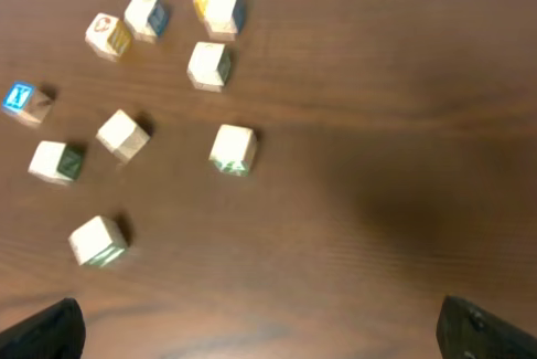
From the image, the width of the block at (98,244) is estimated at 4.2 cm.
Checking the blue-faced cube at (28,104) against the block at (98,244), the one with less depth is the block.
